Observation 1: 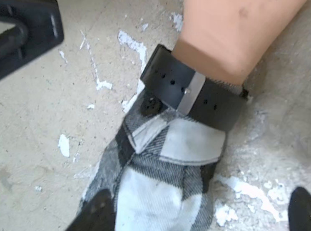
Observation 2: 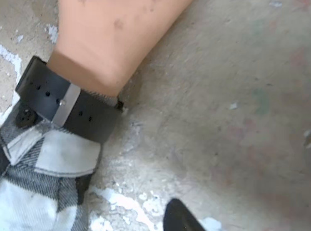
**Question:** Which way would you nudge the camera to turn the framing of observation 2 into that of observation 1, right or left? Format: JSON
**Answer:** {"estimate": "left"}

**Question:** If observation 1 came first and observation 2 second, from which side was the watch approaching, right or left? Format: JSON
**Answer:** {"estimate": "right"}

